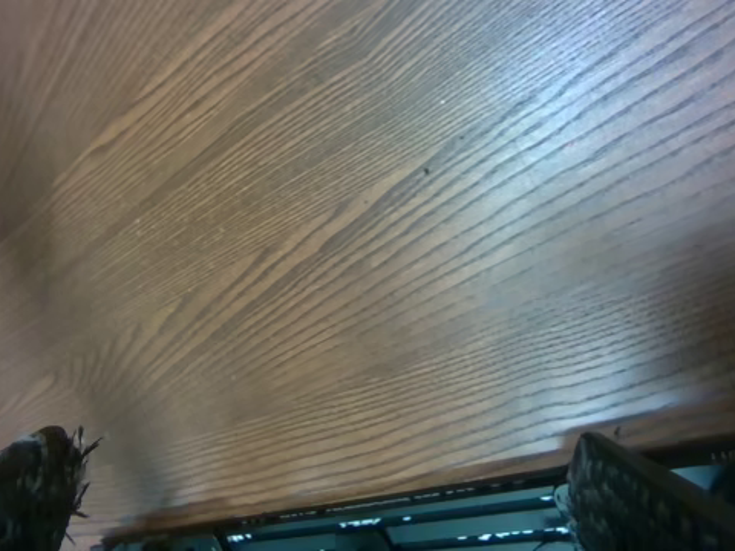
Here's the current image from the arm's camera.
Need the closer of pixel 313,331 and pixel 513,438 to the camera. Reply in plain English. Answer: Measured from the camera, the closer of pixel 313,331 and pixel 513,438 is pixel 513,438.
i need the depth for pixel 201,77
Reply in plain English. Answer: Seen from the camera, pixel 201,77 lies at a depth of 361 mm.
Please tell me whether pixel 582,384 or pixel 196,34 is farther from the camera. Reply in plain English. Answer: Ranking pixel 582,384 and pixel 196,34 by depth, the farther comes out as pixel 196,34.
